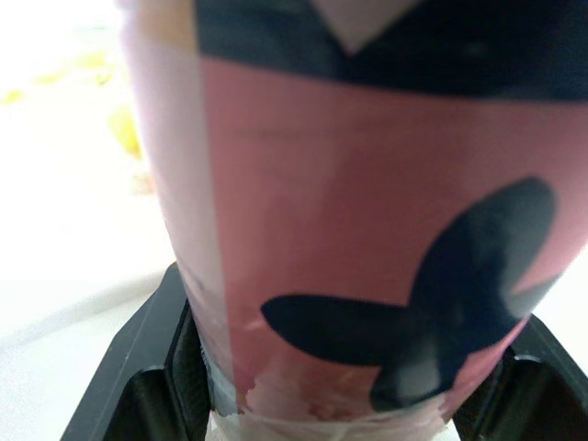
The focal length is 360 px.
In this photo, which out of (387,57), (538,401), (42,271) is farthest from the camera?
(42,271)

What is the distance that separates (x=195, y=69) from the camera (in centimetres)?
4.1

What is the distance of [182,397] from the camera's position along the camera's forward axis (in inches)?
2.45

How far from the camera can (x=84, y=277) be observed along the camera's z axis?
138 mm

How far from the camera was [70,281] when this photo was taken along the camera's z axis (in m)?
0.136

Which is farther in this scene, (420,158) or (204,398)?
(204,398)

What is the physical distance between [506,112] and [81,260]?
15.5 centimetres

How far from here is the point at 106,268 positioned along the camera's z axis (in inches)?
5.59

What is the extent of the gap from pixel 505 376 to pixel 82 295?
0.134 meters

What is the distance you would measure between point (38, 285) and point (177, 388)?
106mm

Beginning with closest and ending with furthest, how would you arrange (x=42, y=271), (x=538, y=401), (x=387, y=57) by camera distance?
1. (x=387, y=57)
2. (x=538, y=401)
3. (x=42, y=271)

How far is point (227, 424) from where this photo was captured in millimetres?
72

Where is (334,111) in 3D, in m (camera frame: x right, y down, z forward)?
(0.004, -0.012, 0.039)

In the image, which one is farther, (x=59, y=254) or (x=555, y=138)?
(x=59, y=254)

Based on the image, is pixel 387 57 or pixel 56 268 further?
pixel 56 268

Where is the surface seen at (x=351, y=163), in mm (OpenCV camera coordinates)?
(7, -6, 41)

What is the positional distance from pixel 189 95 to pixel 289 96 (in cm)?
1.3

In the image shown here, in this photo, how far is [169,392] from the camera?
0.197ft

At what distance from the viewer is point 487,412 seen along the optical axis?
0.212 ft

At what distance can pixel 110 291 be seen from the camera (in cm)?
13.3

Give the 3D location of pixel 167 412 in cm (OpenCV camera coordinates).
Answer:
(-2.2, 3.3, 6.2)

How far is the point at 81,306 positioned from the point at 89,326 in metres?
0.010
